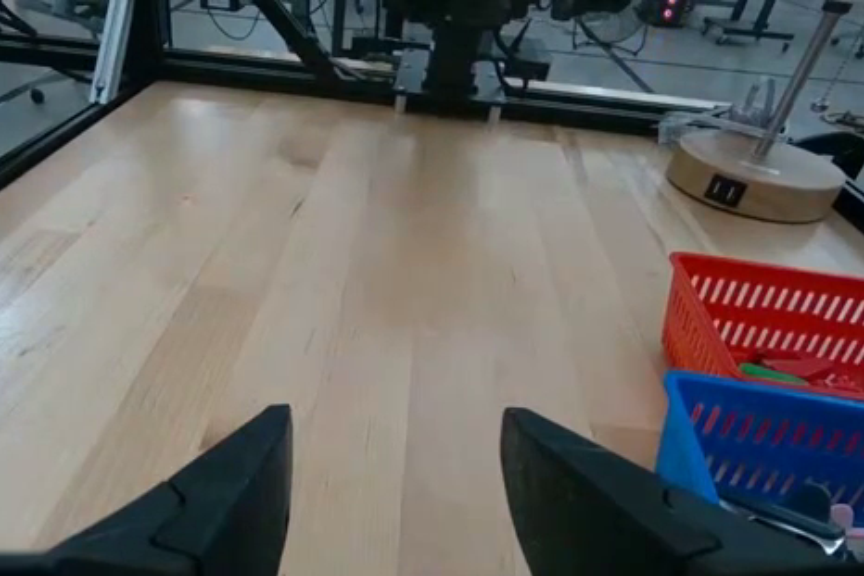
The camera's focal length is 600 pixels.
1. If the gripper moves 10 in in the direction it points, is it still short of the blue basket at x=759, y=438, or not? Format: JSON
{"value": false}
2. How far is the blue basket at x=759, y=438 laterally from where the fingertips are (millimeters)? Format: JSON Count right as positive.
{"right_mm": 169}
